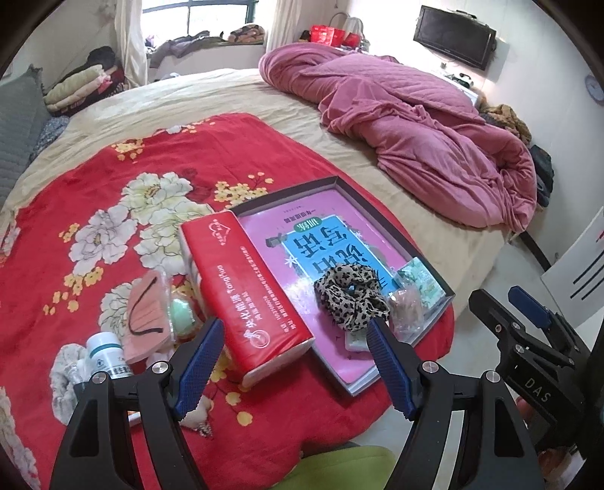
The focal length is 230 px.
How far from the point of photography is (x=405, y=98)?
0.591 metres

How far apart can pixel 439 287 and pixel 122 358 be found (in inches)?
17.12

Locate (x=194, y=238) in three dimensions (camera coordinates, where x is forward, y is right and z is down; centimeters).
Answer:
(22.9, -10.9, -2.0)

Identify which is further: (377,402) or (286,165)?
(286,165)

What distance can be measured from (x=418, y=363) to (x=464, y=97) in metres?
0.968

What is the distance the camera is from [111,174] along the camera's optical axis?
0.394 meters

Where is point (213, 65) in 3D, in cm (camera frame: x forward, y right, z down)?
(190.9, -99.9, -226.5)

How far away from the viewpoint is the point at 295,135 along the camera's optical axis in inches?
23.77

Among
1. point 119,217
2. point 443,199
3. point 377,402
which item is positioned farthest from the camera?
point 443,199

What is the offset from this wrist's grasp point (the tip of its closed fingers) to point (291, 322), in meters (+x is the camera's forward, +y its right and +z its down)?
(0.068, -0.005, 0.021)

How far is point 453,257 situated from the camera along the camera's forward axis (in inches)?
15.60

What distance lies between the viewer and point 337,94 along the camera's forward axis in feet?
1.945

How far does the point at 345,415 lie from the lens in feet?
0.700

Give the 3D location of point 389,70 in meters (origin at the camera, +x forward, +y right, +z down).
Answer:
(0.650, 0.366, -0.749)

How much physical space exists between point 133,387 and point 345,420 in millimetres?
228

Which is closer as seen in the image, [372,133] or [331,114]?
[372,133]

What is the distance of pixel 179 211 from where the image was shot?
0.363 meters

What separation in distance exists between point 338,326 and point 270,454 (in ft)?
0.572

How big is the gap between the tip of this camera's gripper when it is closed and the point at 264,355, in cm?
6.7

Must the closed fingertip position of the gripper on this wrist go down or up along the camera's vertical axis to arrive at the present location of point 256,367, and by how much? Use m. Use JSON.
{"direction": "down", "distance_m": 0.052}

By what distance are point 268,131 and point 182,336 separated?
1.805ft

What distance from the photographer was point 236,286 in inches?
8.17

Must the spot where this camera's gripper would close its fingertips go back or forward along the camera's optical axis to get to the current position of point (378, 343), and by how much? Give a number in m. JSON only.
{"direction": "back", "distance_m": 0.031}

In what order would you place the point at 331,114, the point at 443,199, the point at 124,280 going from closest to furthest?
the point at 124,280, the point at 443,199, the point at 331,114

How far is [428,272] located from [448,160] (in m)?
0.322

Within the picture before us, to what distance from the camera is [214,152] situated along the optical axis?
1.591 ft

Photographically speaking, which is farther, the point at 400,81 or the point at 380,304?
the point at 400,81
